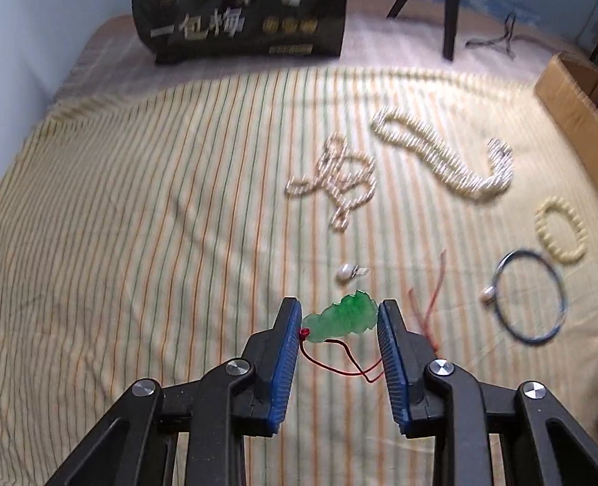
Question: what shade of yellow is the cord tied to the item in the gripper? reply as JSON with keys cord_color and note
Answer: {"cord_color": "red", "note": "the cord is red, not yellow"}

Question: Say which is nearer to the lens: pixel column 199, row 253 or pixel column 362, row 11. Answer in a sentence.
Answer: Weighing pixel column 199, row 253 against pixel column 362, row 11 for camera distance, the nearer is pixel column 199, row 253.

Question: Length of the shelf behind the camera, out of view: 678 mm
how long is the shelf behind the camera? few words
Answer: 678 mm

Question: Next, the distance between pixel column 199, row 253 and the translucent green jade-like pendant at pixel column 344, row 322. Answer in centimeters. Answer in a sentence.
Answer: From pixel column 199, row 253 to the translucent green jade-like pendant at pixel column 344, row 322 it is 11.9 cm.

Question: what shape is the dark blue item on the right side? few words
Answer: A round ring

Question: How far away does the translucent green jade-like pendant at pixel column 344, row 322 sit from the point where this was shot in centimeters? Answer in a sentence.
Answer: Seen from the camera, the translucent green jade-like pendant at pixel column 344, row 322 lies at a depth of 12.1 cm.

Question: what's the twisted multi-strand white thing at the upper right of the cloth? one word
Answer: Necklace

